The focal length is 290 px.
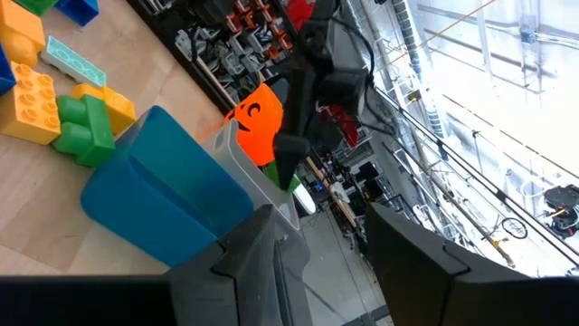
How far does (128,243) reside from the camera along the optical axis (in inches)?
10.37

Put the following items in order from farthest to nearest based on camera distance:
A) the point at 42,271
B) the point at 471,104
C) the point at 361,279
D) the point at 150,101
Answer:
1. the point at 361,279
2. the point at 471,104
3. the point at 150,101
4. the point at 42,271

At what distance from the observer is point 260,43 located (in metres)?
2.043

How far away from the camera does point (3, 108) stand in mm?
220

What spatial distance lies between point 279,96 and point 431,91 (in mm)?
2667

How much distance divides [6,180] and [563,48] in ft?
11.487

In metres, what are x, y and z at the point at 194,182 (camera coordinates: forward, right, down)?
(0.369, -0.120, 0.023)

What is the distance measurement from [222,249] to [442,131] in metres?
4.575

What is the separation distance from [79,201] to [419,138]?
4.396m

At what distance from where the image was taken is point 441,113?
158.30 inches

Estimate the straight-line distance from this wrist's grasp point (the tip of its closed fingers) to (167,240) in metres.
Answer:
0.206

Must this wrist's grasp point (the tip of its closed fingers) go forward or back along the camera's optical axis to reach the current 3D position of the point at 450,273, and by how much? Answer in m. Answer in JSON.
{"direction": "back", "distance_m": 0.051}

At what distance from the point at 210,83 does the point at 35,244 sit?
0.560m

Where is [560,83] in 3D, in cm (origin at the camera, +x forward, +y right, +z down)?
(259.4, 240.8, -71.9)

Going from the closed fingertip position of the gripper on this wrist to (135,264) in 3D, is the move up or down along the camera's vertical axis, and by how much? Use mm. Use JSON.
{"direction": "down", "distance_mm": 70}

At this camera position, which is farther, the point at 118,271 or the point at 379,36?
the point at 379,36

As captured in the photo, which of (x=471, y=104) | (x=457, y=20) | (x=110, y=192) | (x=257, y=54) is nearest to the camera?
(x=110, y=192)

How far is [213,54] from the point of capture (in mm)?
2086

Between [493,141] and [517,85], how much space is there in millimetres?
857

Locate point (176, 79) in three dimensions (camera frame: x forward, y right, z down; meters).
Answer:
(0.577, -0.225, -0.168)

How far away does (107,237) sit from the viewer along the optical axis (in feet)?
0.811

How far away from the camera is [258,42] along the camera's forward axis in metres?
2.029

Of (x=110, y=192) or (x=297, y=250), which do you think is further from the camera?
(x=297, y=250)

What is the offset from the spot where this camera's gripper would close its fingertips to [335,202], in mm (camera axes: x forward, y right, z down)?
(2559, 394, 326)

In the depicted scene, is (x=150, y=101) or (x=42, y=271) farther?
(x=150, y=101)

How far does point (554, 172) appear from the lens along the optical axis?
3.065 m

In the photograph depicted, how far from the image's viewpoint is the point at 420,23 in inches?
147.75
